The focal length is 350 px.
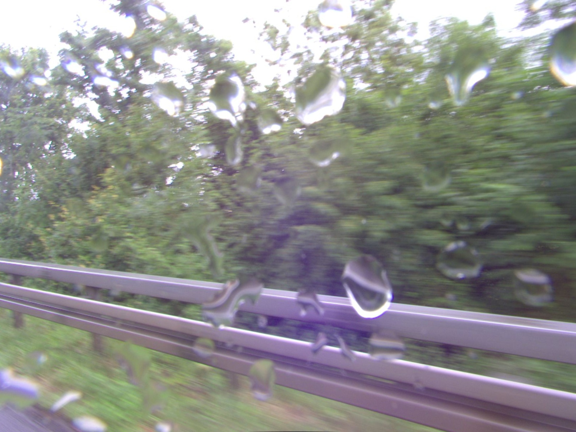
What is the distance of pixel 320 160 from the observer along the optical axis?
17.0 ft

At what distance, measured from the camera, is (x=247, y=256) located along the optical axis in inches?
260

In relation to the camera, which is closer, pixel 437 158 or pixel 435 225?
pixel 435 225

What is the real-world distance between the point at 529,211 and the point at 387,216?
1.68 meters

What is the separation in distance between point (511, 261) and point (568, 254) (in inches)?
20.4

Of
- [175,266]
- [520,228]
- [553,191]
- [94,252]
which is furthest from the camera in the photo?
[94,252]

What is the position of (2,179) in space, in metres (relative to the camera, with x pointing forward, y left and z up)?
(11.39, 9.09, 1.13)

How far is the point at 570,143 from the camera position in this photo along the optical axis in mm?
3436

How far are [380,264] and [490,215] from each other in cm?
147

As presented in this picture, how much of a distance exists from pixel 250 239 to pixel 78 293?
4.67 metres

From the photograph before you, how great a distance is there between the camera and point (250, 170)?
7.21 m

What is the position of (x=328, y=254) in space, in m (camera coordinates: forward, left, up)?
(4.80, -0.55, -0.51)

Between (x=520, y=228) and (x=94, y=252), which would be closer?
(x=520, y=228)

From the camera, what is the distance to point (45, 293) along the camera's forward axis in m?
7.65

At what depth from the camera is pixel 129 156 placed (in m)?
9.35

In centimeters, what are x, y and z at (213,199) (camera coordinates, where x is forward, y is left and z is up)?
(625, 131, 28)

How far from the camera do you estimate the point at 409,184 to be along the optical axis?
570 cm

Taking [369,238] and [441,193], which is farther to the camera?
[369,238]

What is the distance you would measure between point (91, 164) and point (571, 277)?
10.3 metres

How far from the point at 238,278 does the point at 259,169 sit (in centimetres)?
248

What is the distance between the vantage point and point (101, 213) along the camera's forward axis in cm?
825

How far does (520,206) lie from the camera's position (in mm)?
3403

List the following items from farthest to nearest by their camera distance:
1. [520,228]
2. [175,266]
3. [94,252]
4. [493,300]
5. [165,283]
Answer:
[493,300]
[94,252]
[175,266]
[165,283]
[520,228]
